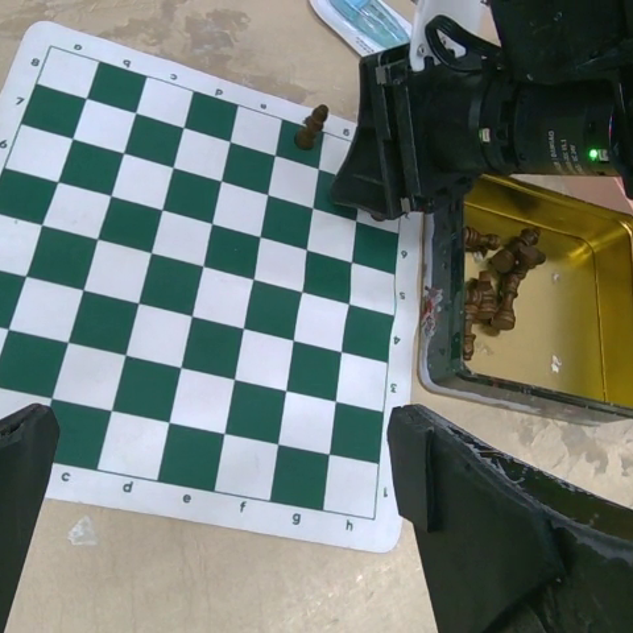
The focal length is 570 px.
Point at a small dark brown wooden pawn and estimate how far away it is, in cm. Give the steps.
Position in the image: (314, 121)
Edges: (301, 148), (322, 105)
Size in pixels = √((322 - 301)² + (148 - 105)²) = 48 px
Actual size ≈ 3.8 cm
Depth = focal length · actual size / size in pixels = 570 · 3.8 / 48 = 45.1 cm
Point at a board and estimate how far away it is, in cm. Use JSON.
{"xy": [162, 297], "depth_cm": 38.7}
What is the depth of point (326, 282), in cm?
42.5
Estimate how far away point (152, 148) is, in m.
0.420
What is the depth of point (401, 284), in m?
0.443
